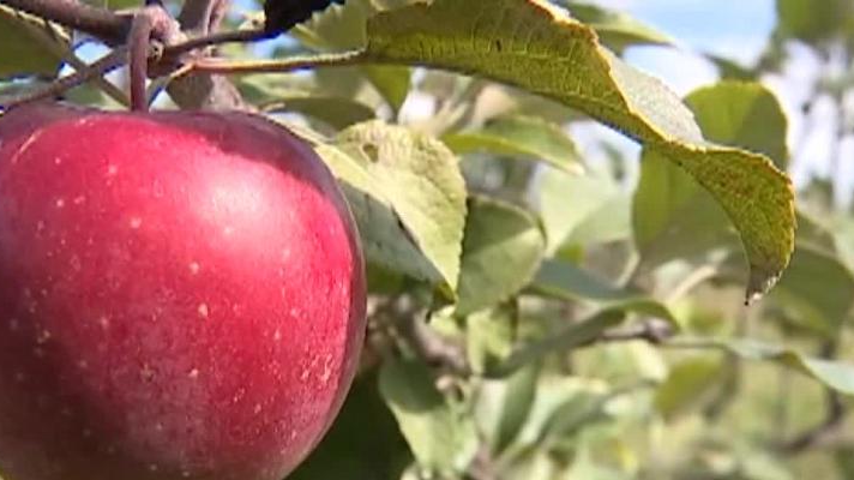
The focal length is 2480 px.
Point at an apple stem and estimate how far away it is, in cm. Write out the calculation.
Location: (139, 58)
Opposite edges: (137, 109), (143, 9)
Span in pixels = sqrt((143 - 137)**2 + (109 - 9)**2) = 100 px
Actual span ~ 1.7 cm
Depth = focal length * actual span / span in pixels = 2480 * 1.7 / 100 = 42.2 cm
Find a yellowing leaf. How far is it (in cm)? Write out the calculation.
Location: (416, 186)
Opposite edges: (370, 121), (457, 283)
Span in pixels = sqrt((457 - 370)**2 + (283 - 121)**2) = 184 px
Actual span ~ 3.4 cm
Depth = focal length * actual span / span in pixels = 2480 * 3.4 / 184 = 45.8 cm
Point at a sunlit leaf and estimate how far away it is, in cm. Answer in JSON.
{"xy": [842, 385], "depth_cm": 55.9}
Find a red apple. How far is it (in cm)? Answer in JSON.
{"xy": [139, 306], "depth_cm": 40.0}
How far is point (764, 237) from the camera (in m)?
0.42
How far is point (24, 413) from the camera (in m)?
0.41
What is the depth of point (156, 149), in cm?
40.6
